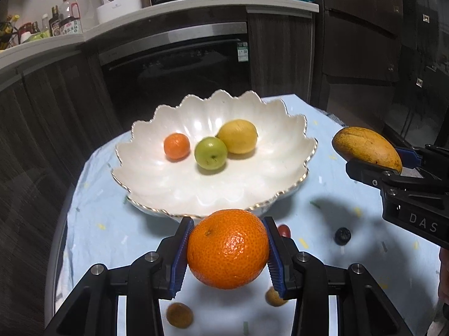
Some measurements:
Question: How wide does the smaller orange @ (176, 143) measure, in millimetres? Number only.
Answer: 43

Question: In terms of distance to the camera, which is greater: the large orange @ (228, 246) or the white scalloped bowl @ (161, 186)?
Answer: white scalloped bowl

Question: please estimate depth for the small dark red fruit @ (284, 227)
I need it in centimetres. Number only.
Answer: 20.2

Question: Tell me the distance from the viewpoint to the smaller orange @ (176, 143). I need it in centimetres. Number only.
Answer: 29.4

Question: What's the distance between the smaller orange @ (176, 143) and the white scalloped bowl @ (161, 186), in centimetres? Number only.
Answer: 7.5

